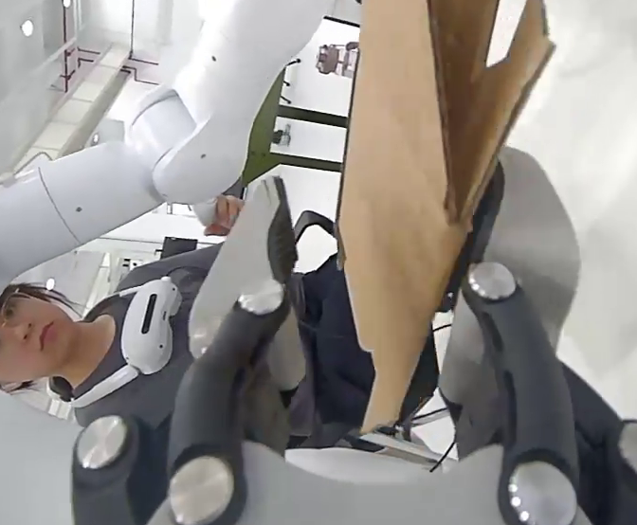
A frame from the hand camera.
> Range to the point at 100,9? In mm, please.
5856
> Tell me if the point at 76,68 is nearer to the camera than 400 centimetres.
No
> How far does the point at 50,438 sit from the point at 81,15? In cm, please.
711.9
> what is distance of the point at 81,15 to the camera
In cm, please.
588.4
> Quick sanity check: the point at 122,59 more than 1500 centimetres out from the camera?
No
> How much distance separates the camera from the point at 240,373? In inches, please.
3.1
